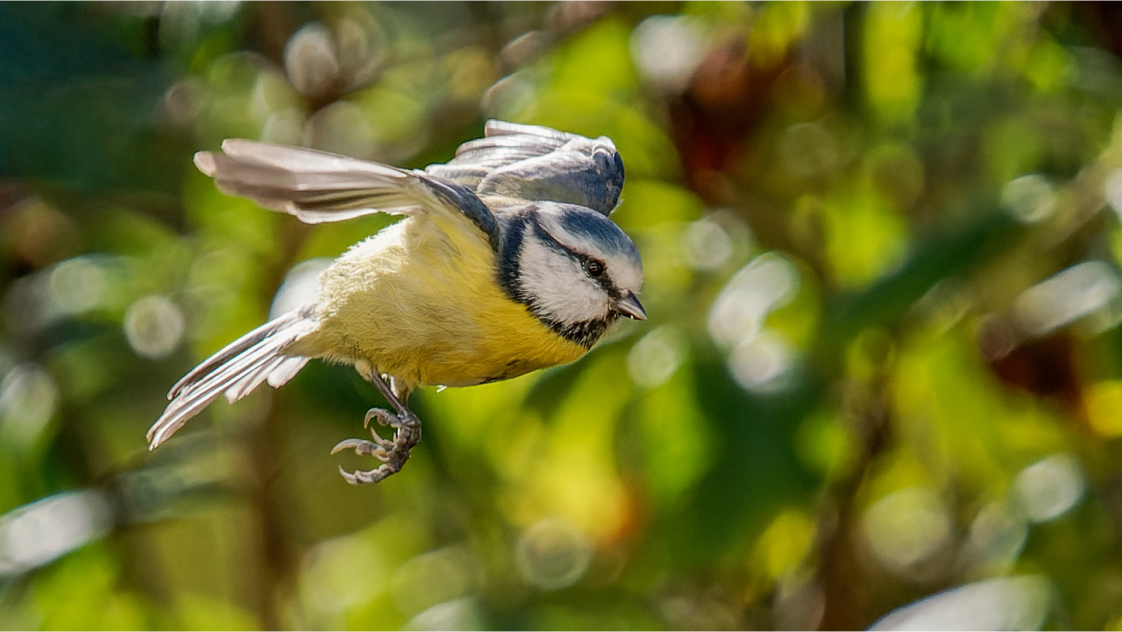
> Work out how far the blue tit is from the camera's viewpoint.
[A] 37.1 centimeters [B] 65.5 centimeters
A
